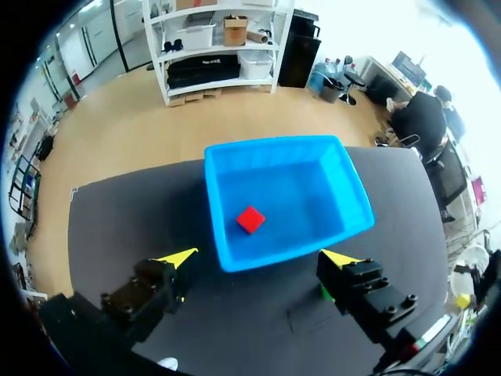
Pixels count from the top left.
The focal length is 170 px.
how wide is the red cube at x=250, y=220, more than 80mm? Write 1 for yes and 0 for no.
0
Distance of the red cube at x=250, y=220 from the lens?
22.3cm
